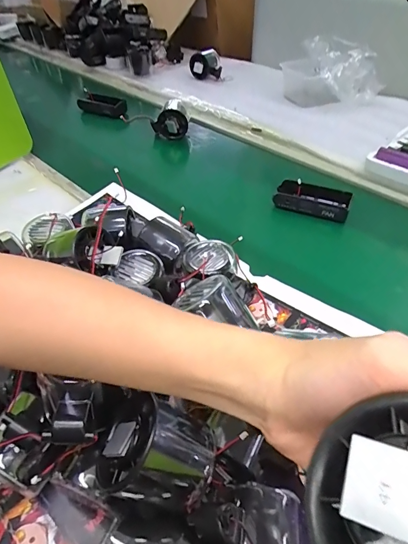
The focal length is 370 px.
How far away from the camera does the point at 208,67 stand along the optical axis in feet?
2.69

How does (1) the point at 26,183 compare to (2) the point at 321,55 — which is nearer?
(1) the point at 26,183

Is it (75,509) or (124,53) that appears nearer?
(75,509)

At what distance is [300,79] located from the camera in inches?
31.58

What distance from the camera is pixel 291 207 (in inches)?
20.84

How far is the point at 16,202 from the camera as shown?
579 millimetres

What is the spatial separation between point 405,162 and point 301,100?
0.921ft

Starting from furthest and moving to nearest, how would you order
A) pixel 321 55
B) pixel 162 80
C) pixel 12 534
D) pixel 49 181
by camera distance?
pixel 162 80 → pixel 321 55 → pixel 49 181 → pixel 12 534

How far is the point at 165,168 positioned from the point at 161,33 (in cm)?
39.1

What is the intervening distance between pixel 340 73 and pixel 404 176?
29.0cm

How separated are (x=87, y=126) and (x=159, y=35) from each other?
0.956ft

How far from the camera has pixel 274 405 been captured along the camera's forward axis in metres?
0.15

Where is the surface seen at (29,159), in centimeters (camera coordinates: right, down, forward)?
(-30.7, -19.8, 65.1)

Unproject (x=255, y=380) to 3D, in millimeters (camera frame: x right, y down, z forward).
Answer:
(22, 46, 157)

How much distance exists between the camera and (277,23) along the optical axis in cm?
91.5

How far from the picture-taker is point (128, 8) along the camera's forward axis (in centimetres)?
94.2

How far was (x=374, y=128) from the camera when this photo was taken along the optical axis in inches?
31.68

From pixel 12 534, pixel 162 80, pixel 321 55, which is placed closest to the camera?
pixel 12 534

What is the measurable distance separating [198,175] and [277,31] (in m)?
0.48

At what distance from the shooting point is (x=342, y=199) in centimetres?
52.6

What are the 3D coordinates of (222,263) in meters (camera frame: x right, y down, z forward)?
(0.019, -0.008, 0.374)

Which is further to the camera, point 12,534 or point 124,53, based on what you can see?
point 124,53

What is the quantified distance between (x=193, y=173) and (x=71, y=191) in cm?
25.8
